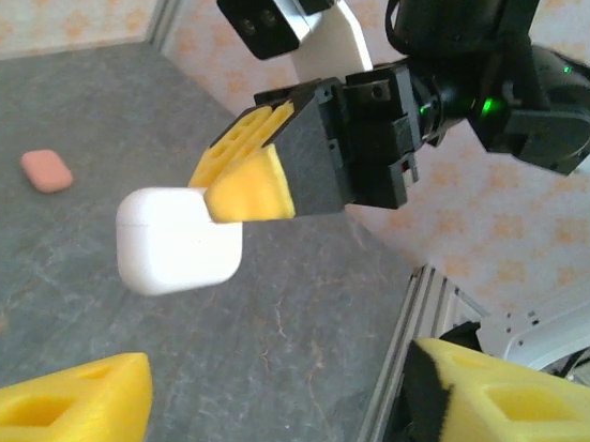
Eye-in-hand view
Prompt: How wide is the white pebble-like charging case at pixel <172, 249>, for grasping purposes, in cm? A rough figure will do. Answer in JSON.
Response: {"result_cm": 6}

